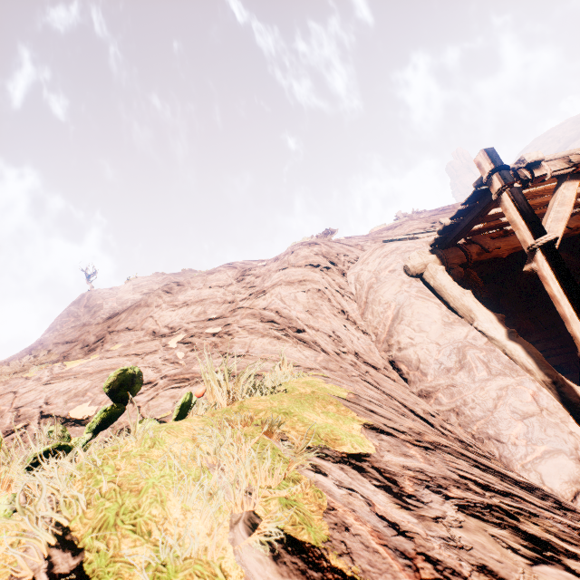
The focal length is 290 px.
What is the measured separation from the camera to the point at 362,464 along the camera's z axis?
3.95ft

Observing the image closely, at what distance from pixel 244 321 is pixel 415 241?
4334 millimetres

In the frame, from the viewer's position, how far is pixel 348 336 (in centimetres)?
564

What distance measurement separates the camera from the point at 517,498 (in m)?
1.21

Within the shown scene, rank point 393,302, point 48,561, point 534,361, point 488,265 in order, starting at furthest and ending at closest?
1. point 488,265
2. point 393,302
3. point 534,361
4. point 48,561

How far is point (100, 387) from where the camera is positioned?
446 centimetres

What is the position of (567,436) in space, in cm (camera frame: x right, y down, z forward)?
(327, 172, 341)

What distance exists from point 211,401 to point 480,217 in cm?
555

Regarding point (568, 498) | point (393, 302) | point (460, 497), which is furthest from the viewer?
point (393, 302)

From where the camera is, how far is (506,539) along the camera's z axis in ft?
2.96

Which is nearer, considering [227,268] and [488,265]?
[488,265]

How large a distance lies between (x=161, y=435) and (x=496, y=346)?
204 inches

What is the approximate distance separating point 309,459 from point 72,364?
669cm

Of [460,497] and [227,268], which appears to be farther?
[227,268]

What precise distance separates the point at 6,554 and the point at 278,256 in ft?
28.3

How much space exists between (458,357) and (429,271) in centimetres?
207

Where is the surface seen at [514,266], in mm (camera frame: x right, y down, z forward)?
(7094, -731, 9172)

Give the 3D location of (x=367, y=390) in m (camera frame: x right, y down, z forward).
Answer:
(0.98, 1.26, 3.66)

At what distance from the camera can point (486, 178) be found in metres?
4.18

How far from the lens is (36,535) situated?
0.69 metres

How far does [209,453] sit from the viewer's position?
1.01 meters

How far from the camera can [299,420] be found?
58.1 inches

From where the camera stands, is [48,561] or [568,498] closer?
[48,561]
